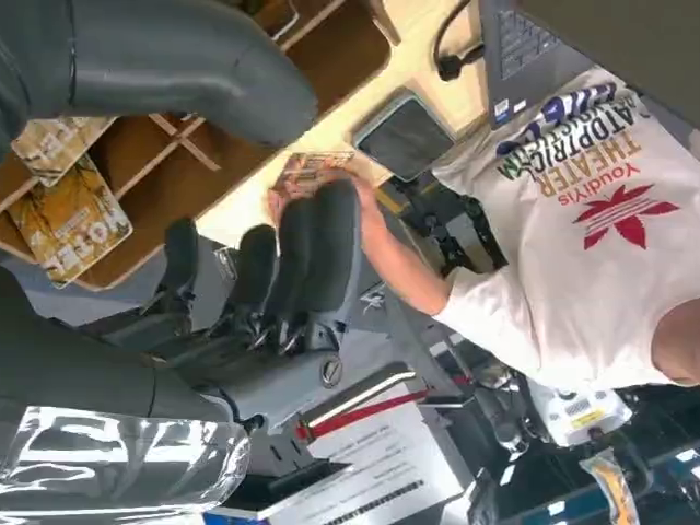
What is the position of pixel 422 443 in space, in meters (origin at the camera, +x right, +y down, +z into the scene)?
(0.871, 2.206, 5.828)

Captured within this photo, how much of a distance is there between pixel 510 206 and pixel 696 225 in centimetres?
25.9

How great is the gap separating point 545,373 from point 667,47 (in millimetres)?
621

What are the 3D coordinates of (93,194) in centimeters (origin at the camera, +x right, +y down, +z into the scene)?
(-12.3, -3.3, 21.5)

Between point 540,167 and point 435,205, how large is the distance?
1.688m

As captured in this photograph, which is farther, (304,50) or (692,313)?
(692,313)

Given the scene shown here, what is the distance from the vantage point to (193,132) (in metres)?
0.217

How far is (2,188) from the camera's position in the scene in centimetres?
19.8

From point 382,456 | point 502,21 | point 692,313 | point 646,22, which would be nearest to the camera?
point 646,22

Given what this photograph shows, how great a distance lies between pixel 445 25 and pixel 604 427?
5.771ft

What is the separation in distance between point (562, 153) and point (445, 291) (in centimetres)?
31.7

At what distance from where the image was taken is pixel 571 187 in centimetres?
81.1

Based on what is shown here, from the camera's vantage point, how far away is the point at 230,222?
0.512 meters

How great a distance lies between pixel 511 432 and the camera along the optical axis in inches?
73.42

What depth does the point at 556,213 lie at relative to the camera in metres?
0.809

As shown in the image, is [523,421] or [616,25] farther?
[523,421]

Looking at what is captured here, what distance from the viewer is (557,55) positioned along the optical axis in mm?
528

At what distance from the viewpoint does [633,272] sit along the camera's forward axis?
752mm

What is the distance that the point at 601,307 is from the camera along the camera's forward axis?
76.0cm

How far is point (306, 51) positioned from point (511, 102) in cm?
40.6

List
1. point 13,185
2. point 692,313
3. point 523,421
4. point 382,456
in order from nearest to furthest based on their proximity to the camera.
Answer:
point 13,185
point 692,313
point 523,421
point 382,456

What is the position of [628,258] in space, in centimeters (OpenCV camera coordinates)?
(42.2, -0.6, 75.9)

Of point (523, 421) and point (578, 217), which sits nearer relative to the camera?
point (578, 217)
